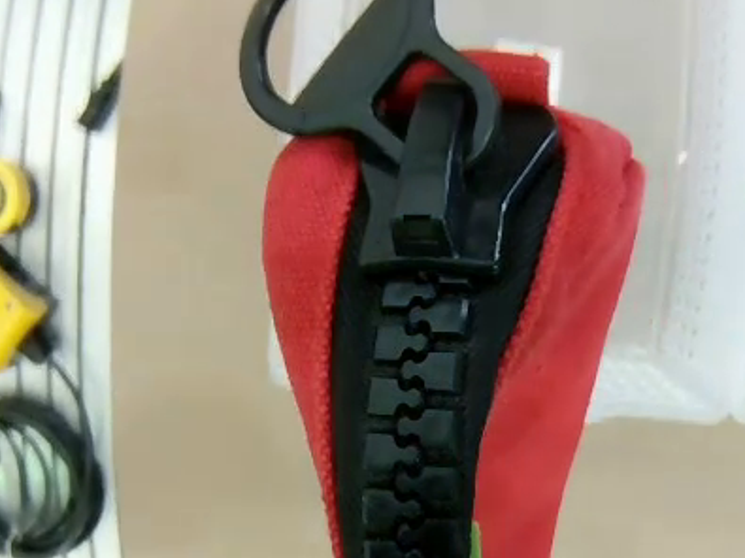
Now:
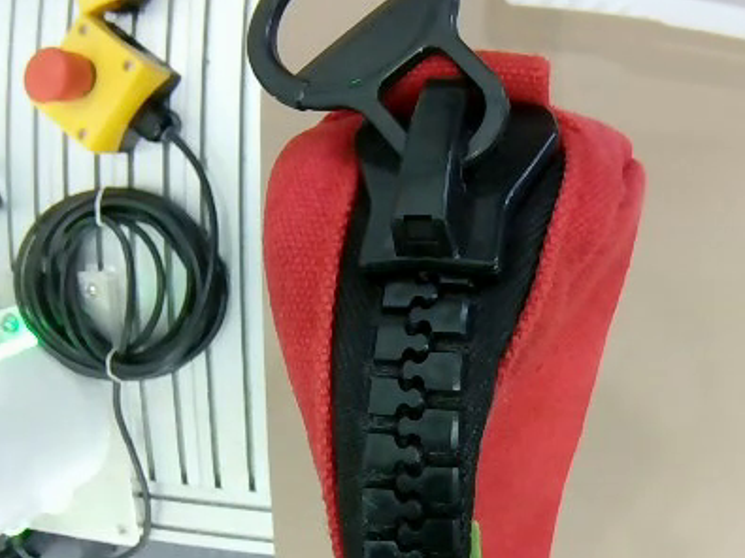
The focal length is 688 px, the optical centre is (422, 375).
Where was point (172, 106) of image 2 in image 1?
[52, 330]
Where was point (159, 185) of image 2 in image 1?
[44, 400]
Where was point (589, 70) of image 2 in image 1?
hidden
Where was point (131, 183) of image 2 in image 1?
[20, 395]
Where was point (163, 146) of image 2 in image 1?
[46, 369]
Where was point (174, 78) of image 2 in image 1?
[52, 306]
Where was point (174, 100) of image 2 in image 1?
[54, 324]
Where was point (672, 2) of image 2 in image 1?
hidden
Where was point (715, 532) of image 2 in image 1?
out of view
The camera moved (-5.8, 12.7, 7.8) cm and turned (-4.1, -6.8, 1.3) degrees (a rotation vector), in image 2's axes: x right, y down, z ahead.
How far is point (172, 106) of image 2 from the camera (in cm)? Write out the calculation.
Match in image 1: (52, 330)
Lens distortion: too large to triangulate
Depth ≈ 45.3 cm
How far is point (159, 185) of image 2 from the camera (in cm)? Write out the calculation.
Match in image 1: (44, 400)
Lens distortion: too large to triangulate
Depth ≈ 47.3 cm
